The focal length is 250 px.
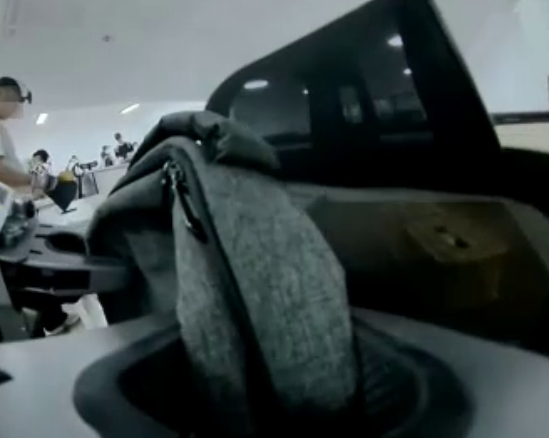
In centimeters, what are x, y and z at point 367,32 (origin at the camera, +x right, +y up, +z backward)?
(8.1, 15.8, -17.2)

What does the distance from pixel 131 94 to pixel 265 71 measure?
4980 mm

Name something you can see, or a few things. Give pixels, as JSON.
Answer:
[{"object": "bag", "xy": [225, 234]}]

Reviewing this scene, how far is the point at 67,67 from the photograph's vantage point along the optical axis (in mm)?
2965

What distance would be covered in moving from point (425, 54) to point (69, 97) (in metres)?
5.047

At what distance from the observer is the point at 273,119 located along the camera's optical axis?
0.941ft

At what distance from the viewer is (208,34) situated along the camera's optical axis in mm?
4219

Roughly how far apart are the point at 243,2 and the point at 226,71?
1799 mm

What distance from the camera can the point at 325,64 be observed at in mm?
219

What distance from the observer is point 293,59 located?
24.8 cm

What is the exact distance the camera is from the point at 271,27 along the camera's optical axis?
4.311 metres

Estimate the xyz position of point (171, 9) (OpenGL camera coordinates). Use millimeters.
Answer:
(-1761, 3437, -3140)

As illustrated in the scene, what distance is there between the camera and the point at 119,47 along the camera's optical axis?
3.378m

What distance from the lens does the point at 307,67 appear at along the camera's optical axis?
0.779 ft
